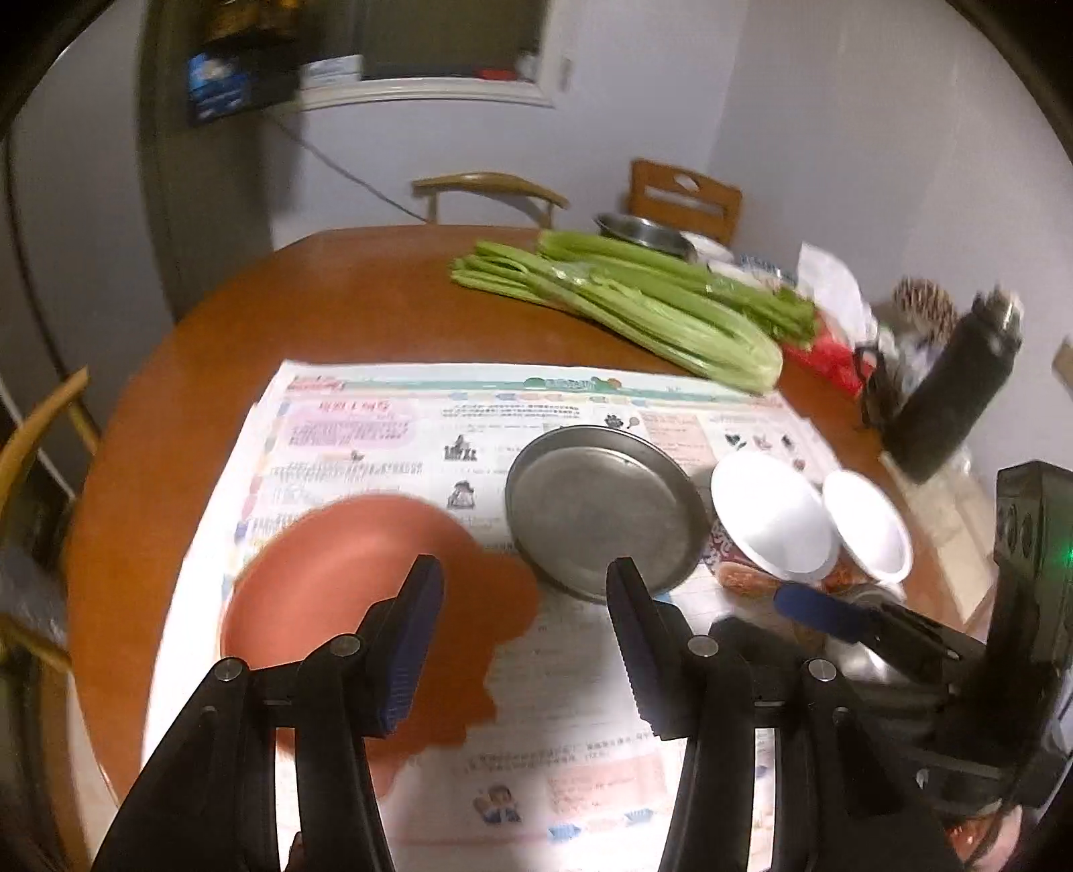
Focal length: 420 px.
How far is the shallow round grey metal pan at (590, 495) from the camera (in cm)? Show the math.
Actual size ~ 14.1 cm
Edges: (514, 461), (694, 567)
Size in the image = sqrt((694 - 514)**2 + (567 - 461)**2) = 209 px
Distance = focal length * actual size / size in the image = 420 * 14.1 / 209 = 28.3 cm
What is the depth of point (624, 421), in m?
0.348
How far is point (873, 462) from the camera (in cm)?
38.7
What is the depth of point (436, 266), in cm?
51.0
